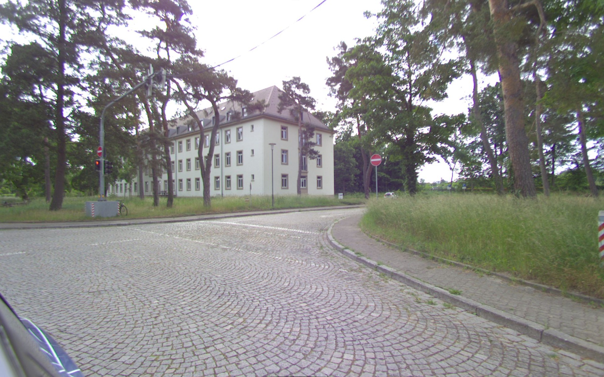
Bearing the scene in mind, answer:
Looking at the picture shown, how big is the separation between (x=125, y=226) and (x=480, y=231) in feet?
47.7

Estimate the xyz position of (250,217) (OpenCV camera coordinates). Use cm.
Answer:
(-297, 184, 1987)

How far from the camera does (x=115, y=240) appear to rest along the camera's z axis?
10.1 m

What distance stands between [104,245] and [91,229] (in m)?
5.31

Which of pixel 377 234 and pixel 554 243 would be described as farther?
pixel 377 234

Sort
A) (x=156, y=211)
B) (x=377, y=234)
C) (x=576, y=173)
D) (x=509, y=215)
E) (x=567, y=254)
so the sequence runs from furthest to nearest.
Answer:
(x=576, y=173) → (x=156, y=211) → (x=377, y=234) → (x=509, y=215) → (x=567, y=254)

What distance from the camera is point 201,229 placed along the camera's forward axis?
13315 mm

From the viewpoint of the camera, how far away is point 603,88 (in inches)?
280

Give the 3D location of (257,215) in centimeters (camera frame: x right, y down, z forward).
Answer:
(-282, 192, 2245)

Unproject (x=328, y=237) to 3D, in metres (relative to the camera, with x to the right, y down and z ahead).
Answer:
(1.09, 1.73, 11.04)

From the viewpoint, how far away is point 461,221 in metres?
7.38

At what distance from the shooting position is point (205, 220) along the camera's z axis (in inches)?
760

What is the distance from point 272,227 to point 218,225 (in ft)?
8.80

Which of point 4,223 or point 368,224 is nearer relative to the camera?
point 368,224

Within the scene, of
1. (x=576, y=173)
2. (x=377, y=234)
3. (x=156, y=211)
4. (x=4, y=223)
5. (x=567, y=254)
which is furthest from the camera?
(x=576, y=173)

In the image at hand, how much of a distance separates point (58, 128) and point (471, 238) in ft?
83.3

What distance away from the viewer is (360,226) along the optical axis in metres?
13.1

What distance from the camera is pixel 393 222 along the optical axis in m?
9.88

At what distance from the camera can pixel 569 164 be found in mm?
74675

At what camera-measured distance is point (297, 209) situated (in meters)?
26.9

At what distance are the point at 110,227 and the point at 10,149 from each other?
9547mm

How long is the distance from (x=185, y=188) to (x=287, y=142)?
2267cm
